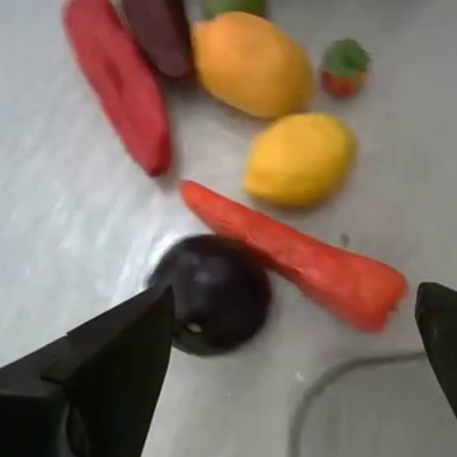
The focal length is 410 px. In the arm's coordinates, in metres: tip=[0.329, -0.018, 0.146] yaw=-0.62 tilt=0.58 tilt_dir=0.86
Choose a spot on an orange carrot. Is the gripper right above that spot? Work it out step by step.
Orange carrot: at (357, 286)
Spot straight below the gripper: (264, 316)
Error right in the picture ≈ 0.055 m
Error up in the picture ≈ 0.018 m
Picture right, in the arm's axes = (cos(yaw), sin(yaw)) = (cos(-0.62), sin(-0.62)) = (0.814, -0.581)
Picture up, in the arm's axes = (-sin(yaw), cos(yaw)) = (0.581, 0.814)
Move = error right × picture right + error up × picture up = 0.055 × (0.814, -0.581) + 0.018 × (0.581, 0.814) = (0.055, -0.017) m
New position = tip + move = (0.329, -0.018) + (0.055, -0.017) = (0.384, -0.035) m
Distance to move = √(0.055² + (-0.017)²) = 0.058 m
Lined up (within 0.02 m)? 0.058 ≥ 0.02, so no
